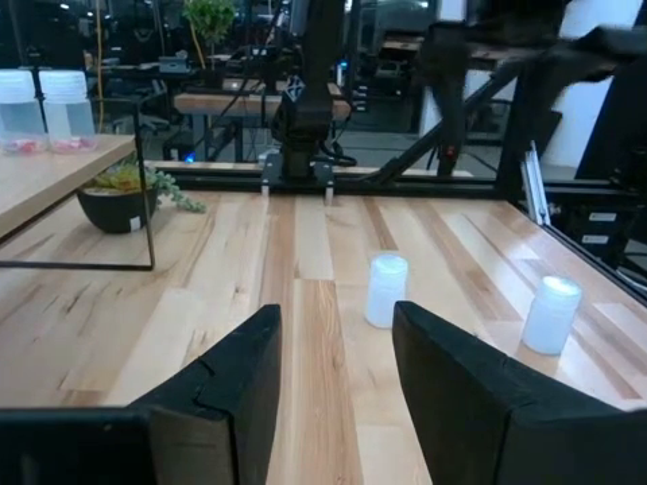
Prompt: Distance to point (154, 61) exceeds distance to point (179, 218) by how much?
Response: The additional distance from the camera to point (154, 61), beyond point (179, 218), is 2953 millimetres.

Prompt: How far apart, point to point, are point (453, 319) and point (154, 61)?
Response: The Euclidean distance from point (453, 319) to point (154, 61) measures 3852 millimetres.

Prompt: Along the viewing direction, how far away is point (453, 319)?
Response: The z-distance from the camera to point (453, 319) is 429 millimetres.

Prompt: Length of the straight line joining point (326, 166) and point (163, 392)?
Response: The distance separating point (326, 166) and point (163, 392) is roughly 729 millimetres.

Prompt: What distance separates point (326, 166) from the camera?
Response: Point (326, 166) appears at a camera distance of 773 millimetres.

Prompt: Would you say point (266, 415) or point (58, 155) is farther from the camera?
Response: Comparing point (58, 155) and point (266, 415), the more distant object is point (58, 155).

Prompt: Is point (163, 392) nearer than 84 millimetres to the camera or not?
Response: yep

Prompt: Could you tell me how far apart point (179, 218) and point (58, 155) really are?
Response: A string stretched from point (179, 218) to point (58, 155) would measure 285 millimetres.

